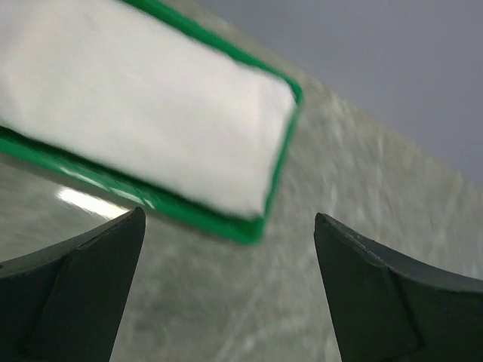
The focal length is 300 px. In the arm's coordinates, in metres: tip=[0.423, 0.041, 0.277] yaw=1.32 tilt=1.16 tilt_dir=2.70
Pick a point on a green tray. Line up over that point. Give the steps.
Green tray: at (245, 231)
Where the gripper would land: (156, 240)
Gap right in the picture ≈ 0.114 m
Gap up in the picture ≈ 0.013 m
Picture right, in the arm's axes = (cos(yaw), sin(yaw)) = (cos(1.32), sin(1.32)) = (0.248, 0.969)
Picture up, in the arm's axes = (-sin(yaw), cos(yaw)) = (-0.969, 0.248)
Move = gap right × picture right + gap up × picture up = 0.114 × (0.248, 0.969) + 0.013 × (-0.969, 0.248) = (0.016, 0.114) m
New position = tip + move = (0.423, 0.041) + (0.016, 0.114) = (0.439, 0.155) m
Length of the move = √(0.016² + 0.114²) = 0.115 m
Lined up already (within 0.02 m)? 0.115 ≥ 0.02, so no
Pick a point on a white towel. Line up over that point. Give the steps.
White towel: at (103, 83)
Where the gripper would land: (156, 240)
Gap right in the picture ≈ -0.082 m
Gap up in the picture ≈ 0.173 m
Picture right, in the arm's axes = (cos(yaw), sin(yaw)) = (cos(1.32), sin(1.32)) = (0.248, 0.969)
Picture up, in the arm's axes = (-sin(yaw), cos(yaw)) = (-0.969, 0.248)
Move = gap right × picture right + gap up × picture up = -0.082 × (0.248, 0.969) + 0.173 × (-0.969, 0.248) = (-0.188, -0.037) m
New position = tip + move = (0.423, 0.041) + (-0.188, -0.037) = (0.235, 0.004) m
Length of the move = √((-0.188)² + (-0.037)²) = 0.192 m
Lined up already (within 0.02 m)? 0.192 ≥ 0.02, so no
